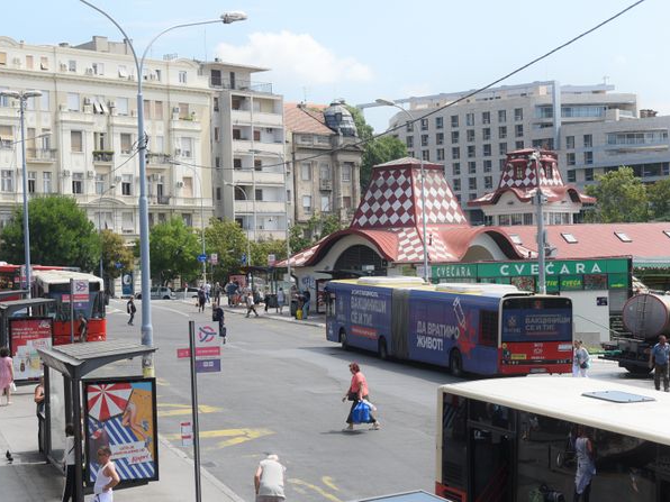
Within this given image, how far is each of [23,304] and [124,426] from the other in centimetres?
1335

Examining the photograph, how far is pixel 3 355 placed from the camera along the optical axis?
2586 cm

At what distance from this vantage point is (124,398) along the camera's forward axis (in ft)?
54.7

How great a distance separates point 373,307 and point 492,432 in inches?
986

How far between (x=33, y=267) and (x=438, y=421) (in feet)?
180

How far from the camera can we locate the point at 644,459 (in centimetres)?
1004

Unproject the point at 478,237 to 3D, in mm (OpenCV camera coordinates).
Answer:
(7605, -715, 57157)

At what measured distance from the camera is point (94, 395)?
1642 cm

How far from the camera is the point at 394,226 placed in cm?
6076

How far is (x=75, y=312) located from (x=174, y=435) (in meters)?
18.8

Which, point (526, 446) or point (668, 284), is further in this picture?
point (668, 284)

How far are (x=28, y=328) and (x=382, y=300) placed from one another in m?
13.0

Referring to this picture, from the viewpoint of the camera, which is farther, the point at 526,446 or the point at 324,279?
the point at 324,279

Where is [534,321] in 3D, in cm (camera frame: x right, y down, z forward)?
(545, 194, 2944)

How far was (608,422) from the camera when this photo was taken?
414 inches

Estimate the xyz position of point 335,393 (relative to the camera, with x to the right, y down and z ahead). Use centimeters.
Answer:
(2, 379, 2861)

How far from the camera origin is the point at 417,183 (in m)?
61.3

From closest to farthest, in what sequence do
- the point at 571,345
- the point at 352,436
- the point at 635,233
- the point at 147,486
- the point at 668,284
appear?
the point at 147,486, the point at 352,436, the point at 571,345, the point at 668,284, the point at 635,233

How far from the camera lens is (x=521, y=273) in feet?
147

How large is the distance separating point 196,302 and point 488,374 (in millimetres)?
47644

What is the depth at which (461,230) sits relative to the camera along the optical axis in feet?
193

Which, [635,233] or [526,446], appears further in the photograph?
[635,233]

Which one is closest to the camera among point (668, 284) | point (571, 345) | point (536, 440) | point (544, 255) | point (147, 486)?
point (536, 440)
